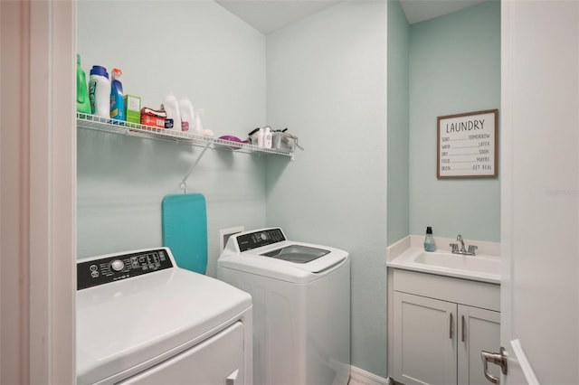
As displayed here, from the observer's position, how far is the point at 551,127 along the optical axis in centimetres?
45

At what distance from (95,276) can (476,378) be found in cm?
220

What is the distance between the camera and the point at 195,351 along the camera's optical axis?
3.08 feet

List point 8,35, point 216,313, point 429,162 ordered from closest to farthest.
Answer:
point 8,35 → point 216,313 → point 429,162

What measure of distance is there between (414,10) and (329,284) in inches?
90.1

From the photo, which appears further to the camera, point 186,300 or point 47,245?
point 186,300

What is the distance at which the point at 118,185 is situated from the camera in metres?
1.53

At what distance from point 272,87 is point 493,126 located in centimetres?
187

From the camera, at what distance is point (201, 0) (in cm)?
197

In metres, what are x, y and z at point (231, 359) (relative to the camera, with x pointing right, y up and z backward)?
(-0.23, -0.67, -1.07)

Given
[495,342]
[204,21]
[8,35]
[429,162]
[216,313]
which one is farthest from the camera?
[429,162]

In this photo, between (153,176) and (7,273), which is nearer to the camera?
(7,273)

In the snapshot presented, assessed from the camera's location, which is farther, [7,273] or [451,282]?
[451,282]

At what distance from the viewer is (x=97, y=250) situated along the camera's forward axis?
1.45 metres

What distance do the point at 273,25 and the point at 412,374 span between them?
2967 millimetres

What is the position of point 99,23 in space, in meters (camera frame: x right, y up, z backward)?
(-1.01, 0.90, -1.44)

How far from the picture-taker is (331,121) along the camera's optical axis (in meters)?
2.17

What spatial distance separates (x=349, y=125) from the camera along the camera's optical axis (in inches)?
81.7

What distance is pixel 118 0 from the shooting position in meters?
1.51

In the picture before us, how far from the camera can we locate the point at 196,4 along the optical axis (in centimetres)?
194

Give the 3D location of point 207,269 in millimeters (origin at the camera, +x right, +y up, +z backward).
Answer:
(-618, -584, -2033)

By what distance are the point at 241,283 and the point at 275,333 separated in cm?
37

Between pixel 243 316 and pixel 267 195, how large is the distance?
149cm
